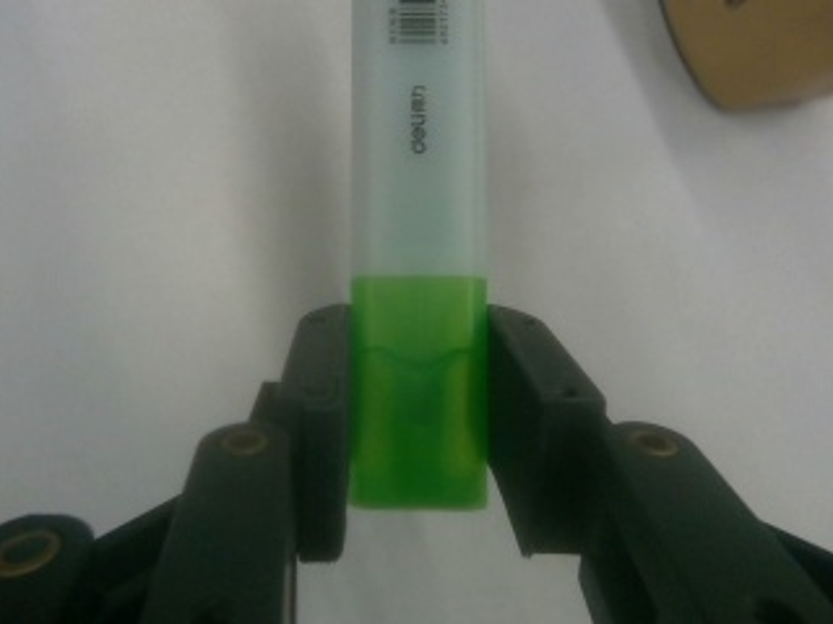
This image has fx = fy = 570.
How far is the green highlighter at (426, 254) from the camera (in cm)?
8.6
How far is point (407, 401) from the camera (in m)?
0.082
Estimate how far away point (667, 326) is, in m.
0.168
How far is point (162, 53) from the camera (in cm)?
15.4
